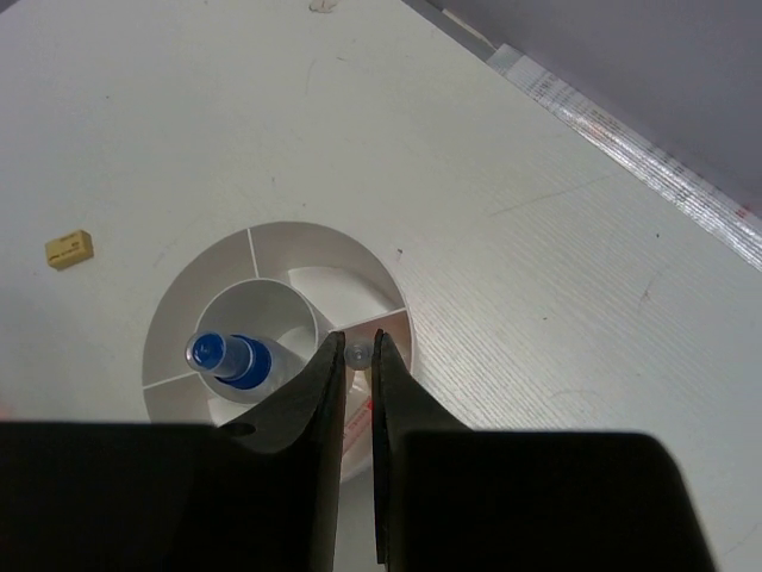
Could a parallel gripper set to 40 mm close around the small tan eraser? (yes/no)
yes
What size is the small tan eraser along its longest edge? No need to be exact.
roughly 35 mm
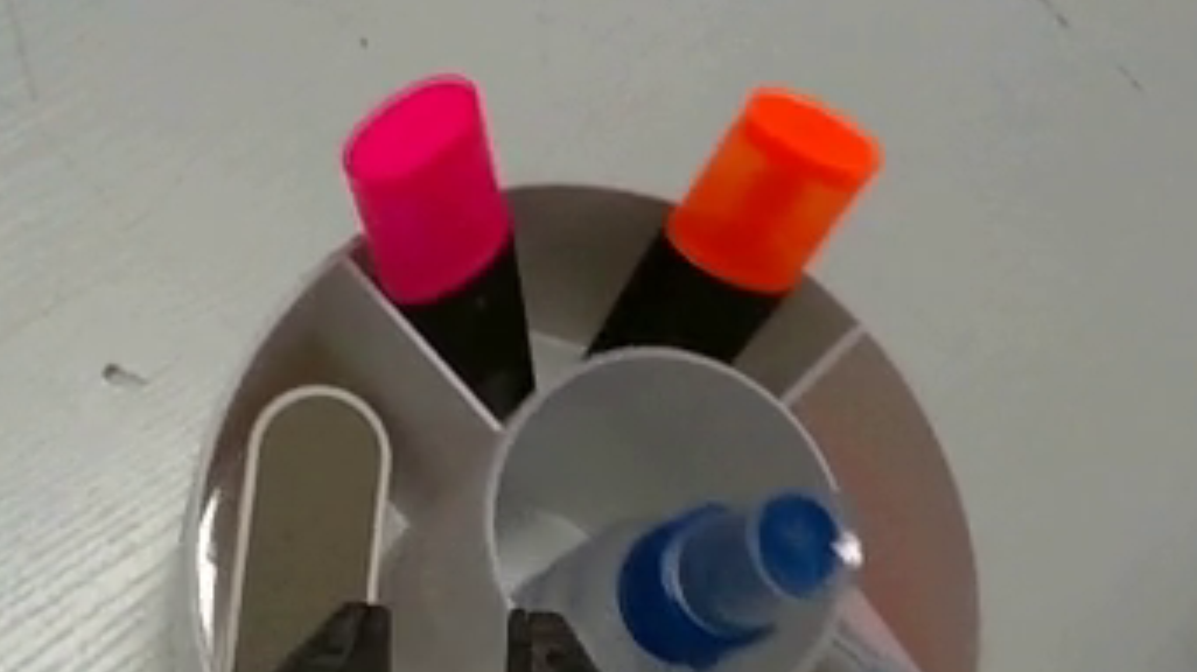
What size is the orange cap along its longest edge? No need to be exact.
roughly 35 mm
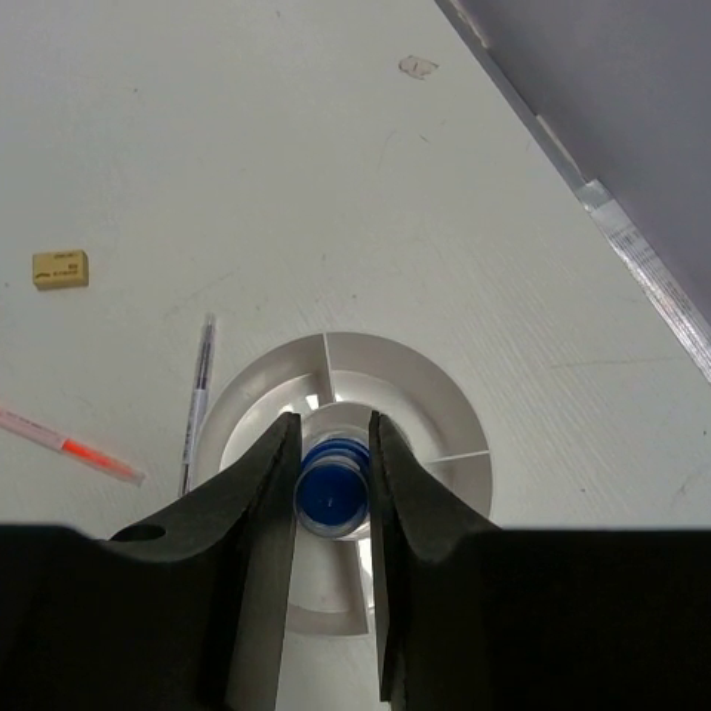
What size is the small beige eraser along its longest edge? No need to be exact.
roughly 36 mm
